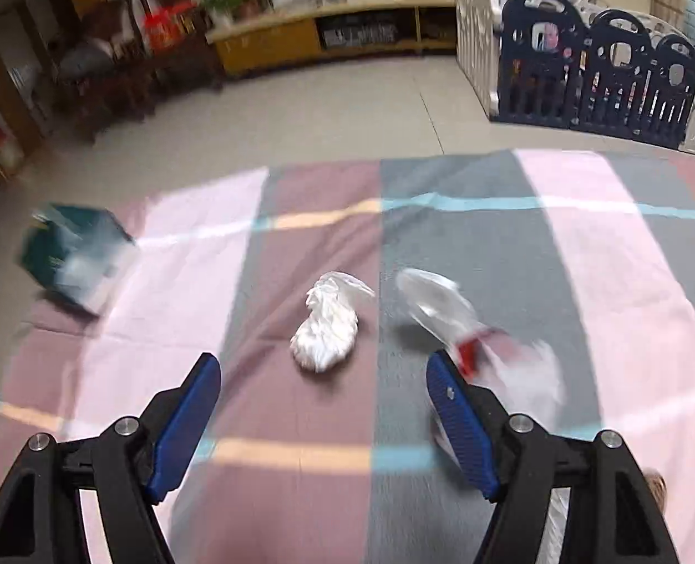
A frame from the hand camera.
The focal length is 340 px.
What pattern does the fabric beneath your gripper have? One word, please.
Striped

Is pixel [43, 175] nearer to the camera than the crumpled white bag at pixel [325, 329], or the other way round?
The crumpled white bag at pixel [325, 329].

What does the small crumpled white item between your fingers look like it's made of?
Thin plastic

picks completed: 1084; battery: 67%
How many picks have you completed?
I have completed 1084 picks.

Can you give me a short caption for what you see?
A gripper with blue pads reaches over a striped cloth with crumpled plastic bags on it.

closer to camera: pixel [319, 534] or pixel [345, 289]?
Pixel [319, 534].

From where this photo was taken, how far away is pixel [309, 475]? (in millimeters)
About 180 mm.

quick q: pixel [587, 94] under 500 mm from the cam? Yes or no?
No.

